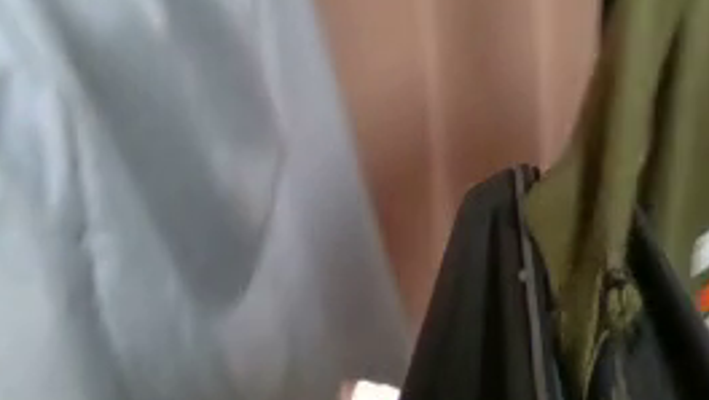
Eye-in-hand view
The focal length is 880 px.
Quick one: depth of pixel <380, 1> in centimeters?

86.1 cm.

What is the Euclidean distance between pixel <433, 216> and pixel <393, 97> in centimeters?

17.0 cm.

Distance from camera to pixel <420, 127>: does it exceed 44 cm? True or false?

True.

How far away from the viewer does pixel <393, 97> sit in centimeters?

92.2 cm.

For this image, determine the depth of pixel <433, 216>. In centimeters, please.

102.4 cm.

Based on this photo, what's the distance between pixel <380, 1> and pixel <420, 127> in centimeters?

15.4 cm.

